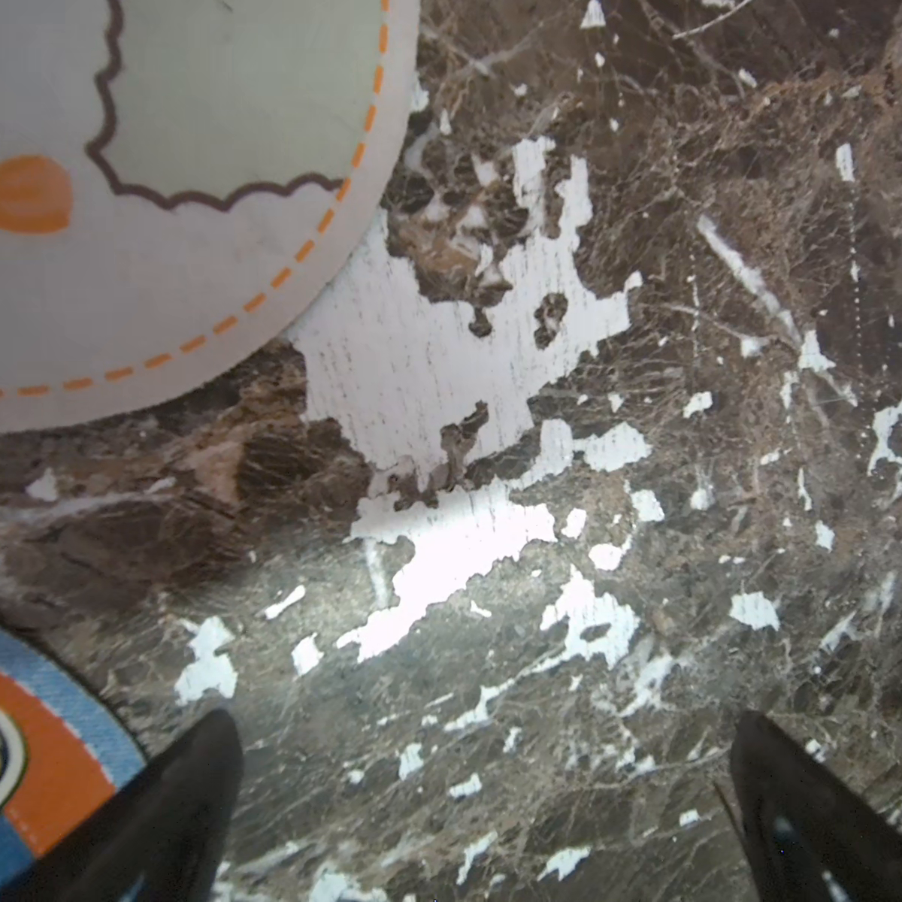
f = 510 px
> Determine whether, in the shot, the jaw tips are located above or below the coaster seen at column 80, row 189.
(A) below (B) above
A
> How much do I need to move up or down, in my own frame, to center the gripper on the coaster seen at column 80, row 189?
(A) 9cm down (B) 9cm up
B
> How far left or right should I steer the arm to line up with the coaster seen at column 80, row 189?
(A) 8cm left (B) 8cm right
A
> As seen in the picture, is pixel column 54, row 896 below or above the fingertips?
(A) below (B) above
A
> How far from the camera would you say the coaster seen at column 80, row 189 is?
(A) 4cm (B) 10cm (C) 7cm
B
